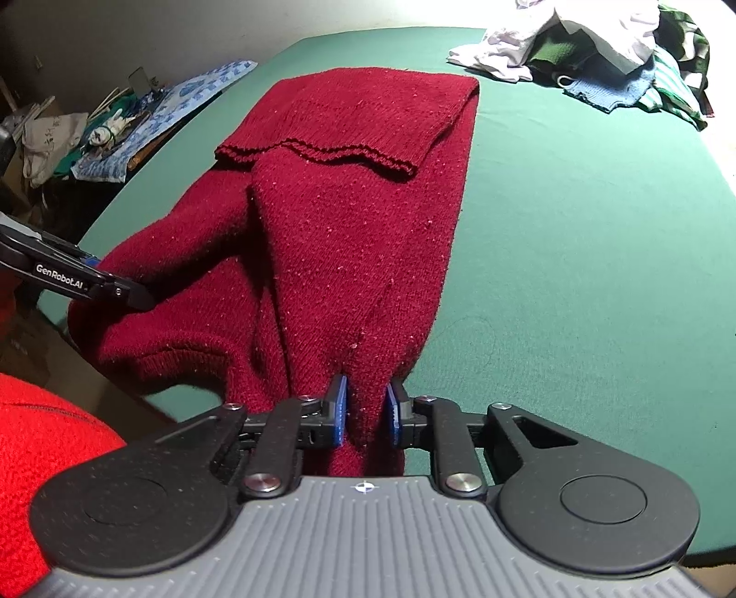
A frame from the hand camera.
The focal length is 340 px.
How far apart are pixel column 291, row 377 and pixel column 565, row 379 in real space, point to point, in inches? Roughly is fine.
It's about 6 in.
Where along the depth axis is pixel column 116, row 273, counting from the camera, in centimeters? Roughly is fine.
Approximately 21 cm.
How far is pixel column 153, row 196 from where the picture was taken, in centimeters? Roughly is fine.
About 35 cm.
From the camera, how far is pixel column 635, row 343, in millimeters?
Roughly 155 mm.
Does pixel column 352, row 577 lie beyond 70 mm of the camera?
no
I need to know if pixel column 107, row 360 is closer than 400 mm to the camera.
yes
